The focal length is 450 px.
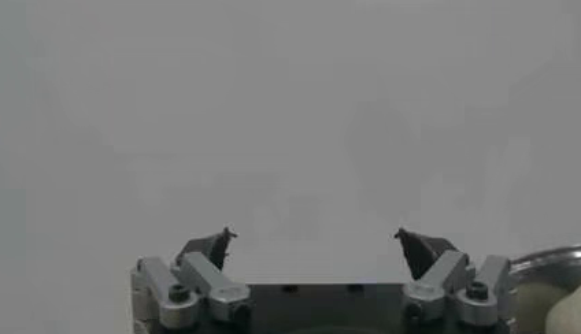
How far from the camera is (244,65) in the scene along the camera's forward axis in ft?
2.015

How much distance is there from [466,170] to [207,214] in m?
0.366

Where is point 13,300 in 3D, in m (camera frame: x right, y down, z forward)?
(-0.369, 0.177, 0.608)

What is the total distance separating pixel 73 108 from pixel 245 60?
0.242m

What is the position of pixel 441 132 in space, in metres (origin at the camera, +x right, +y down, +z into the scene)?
(0.213, -0.050, 0.632)

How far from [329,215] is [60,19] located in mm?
453

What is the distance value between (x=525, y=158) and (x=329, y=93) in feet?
0.966

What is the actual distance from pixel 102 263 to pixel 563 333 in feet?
1.751

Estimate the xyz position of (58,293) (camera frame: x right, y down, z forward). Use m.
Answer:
(-0.311, 0.168, 0.612)

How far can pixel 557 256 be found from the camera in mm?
421

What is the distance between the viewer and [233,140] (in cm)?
61.8

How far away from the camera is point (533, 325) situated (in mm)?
412

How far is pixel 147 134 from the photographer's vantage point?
611mm

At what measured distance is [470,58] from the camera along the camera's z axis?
0.630 m

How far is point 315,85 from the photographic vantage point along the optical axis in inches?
24.45

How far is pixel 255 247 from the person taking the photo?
62.5cm

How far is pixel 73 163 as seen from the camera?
1.991 feet

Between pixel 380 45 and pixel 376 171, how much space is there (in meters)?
0.176
